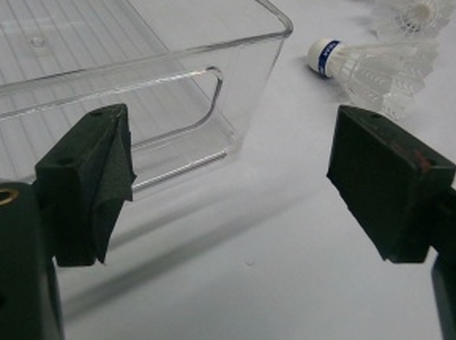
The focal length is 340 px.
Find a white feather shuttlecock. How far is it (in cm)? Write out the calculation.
Location: (412, 8)
Edge pixels: (374, 4), (453, 4)
Size in pixels = 453 - 374 = 79 px
Real size ≈ 7.3 cm
Depth = focal length · real size / size in pixels = 340 · 7.3 / 79 = 31.4 cm
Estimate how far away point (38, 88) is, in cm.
9.2
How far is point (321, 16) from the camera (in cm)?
32.5
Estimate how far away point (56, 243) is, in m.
0.076
